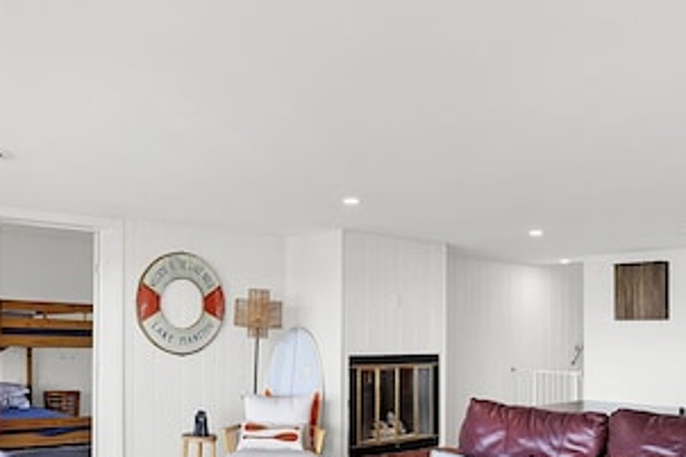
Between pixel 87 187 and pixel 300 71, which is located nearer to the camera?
pixel 300 71

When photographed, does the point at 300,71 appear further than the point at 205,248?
No

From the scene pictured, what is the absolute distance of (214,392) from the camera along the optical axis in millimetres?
6081

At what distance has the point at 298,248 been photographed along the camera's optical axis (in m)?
6.69

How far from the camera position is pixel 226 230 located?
6.27m

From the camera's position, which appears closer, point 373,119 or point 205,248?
point 373,119

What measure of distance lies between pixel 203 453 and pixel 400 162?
3.05 meters

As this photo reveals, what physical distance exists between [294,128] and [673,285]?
6.19 m

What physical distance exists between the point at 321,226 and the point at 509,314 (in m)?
3.85

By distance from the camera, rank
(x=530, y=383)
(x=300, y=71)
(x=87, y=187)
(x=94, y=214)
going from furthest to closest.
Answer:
(x=530, y=383) > (x=94, y=214) > (x=87, y=187) > (x=300, y=71)

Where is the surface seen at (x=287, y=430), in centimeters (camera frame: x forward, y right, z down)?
(546, -43, 154)

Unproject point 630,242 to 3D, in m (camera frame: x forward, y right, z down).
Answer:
(7.25, 2.70, 0.16)

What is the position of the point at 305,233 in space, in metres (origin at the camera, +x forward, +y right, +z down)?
(6.49, -0.34, 0.06)

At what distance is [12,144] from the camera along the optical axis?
3.48 m

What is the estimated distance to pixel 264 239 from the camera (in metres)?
6.59

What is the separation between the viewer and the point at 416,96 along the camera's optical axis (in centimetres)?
287

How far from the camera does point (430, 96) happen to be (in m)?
2.87

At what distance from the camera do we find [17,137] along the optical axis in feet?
11.0

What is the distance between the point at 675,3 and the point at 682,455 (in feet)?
6.39

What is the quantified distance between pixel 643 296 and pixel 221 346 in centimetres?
476

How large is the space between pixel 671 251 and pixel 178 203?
539 cm

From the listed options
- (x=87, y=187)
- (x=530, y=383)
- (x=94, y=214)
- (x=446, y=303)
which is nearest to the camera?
(x=87, y=187)

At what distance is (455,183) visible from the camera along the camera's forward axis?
4451mm
